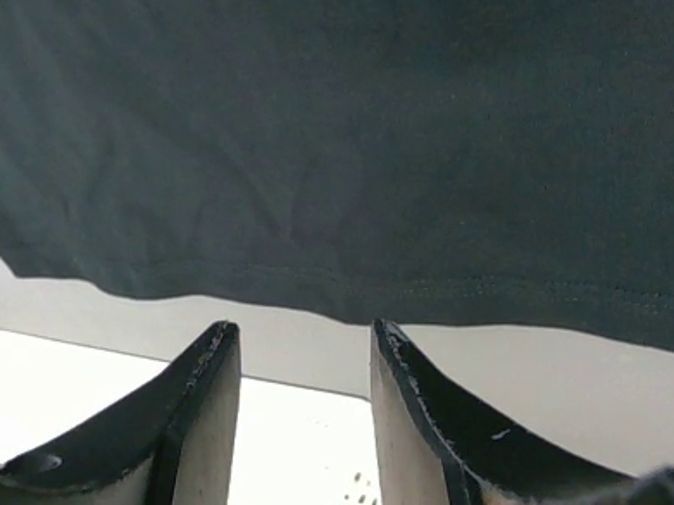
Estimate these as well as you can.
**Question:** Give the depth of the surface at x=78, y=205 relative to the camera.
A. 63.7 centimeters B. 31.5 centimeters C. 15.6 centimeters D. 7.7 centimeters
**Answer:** B. 31.5 centimeters

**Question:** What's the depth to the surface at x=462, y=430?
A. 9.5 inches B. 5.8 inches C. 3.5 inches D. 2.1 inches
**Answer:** C. 3.5 inches

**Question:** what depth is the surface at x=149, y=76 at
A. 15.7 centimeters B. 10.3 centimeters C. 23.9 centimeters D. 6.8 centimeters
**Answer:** C. 23.9 centimeters

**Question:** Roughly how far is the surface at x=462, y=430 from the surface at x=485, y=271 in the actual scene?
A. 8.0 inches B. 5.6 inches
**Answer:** B. 5.6 inches

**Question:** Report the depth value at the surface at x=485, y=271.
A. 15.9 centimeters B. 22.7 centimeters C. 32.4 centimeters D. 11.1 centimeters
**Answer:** B. 22.7 centimeters

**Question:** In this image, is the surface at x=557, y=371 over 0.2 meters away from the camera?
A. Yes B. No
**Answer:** A. Yes

